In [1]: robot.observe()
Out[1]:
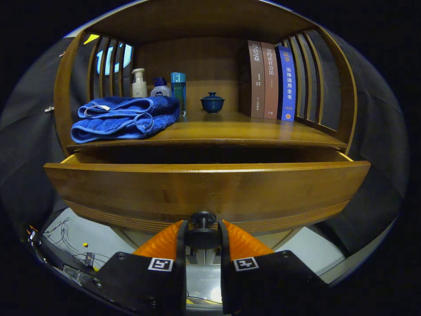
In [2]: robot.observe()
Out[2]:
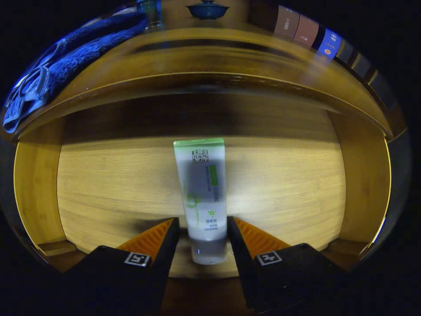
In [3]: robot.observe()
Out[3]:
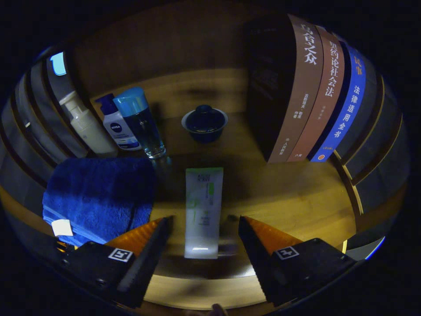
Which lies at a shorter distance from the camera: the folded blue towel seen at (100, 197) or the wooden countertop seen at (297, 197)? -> Comparing the folded blue towel seen at (100, 197) and the wooden countertop seen at (297, 197), the smaller distance from the camera belongs to the folded blue towel.
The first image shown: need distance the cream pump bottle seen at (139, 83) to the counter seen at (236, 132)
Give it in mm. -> Taking depth into account, the cream pump bottle seen at (139, 83) and the counter seen at (236, 132) are 323 mm apart.
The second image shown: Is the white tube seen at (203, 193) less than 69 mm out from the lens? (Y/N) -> N
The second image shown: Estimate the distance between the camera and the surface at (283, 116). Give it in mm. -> The camera depth at the surface at (283, 116) is 174 mm.
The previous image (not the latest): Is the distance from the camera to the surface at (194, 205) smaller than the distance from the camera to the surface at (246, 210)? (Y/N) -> Y
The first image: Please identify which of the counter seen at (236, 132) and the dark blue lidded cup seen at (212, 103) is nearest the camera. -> From the camera's viewpoint, the closer of the counter seen at (236, 132) and the dark blue lidded cup seen at (212, 103) is the counter.
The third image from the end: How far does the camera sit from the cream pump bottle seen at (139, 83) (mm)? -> Along the camera's viewing axis, the cream pump bottle seen at (139, 83) is 313 mm out.
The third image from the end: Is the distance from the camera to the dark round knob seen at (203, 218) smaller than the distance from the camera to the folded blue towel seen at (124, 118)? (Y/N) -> Y
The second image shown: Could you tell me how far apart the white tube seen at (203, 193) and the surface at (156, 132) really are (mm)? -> A string stretched from the white tube seen at (203, 193) to the surface at (156, 132) would measure 98 mm.
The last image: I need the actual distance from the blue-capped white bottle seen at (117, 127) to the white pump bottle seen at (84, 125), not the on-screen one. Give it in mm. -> From the blue-capped white bottle seen at (117, 127) to the white pump bottle seen at (84, 125) it is 64 mm.
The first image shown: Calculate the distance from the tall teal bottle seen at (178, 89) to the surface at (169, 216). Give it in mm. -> A straight line from the tall teal bottle seen at (178, 89) to the surface at (169, 216) would be 333 mm long.
